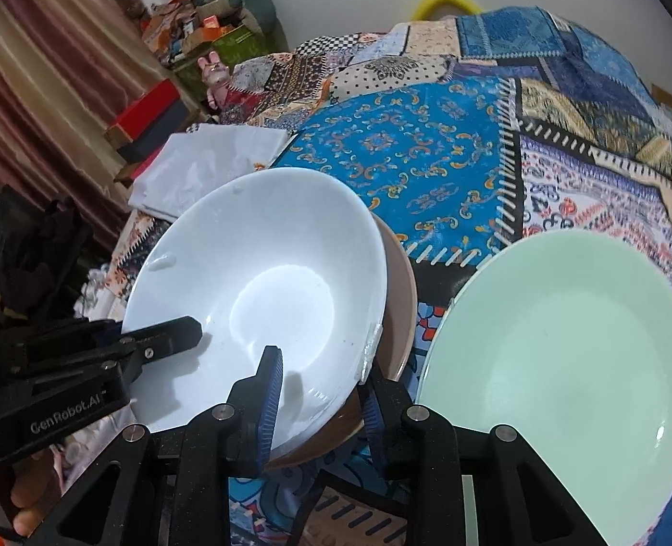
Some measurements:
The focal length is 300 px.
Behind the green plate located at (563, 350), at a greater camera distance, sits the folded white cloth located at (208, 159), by 50.6 cm.
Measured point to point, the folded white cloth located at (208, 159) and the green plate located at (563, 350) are 73.0 cm apart.
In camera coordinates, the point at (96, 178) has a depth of 107.7 cm.
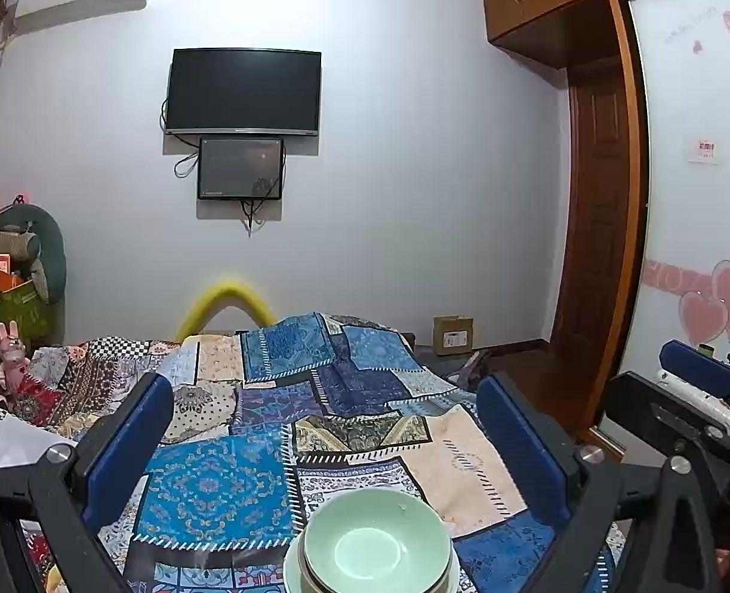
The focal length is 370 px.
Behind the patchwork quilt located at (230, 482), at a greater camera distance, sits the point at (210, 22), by 86.3 cm.
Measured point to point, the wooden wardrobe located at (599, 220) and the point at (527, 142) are 68.4 cm apart.
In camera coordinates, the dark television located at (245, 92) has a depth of 144.8 cm.
